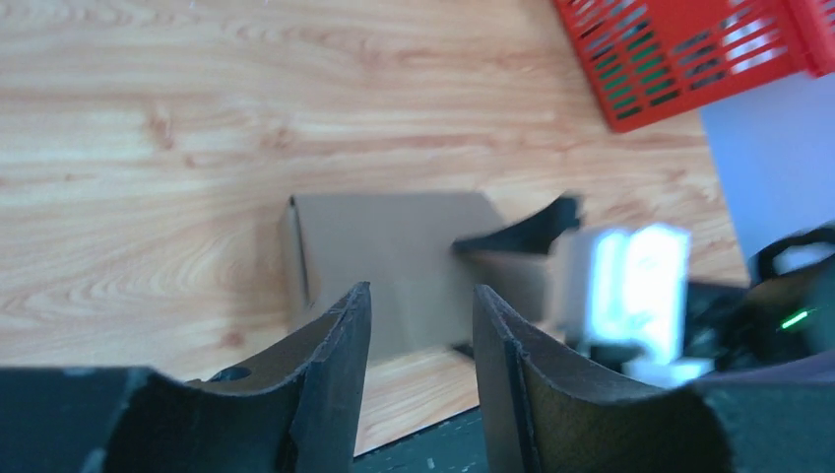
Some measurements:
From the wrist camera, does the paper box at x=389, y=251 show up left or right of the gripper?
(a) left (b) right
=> a
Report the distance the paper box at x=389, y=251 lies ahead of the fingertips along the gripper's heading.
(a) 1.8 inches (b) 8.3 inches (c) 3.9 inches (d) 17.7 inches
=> c
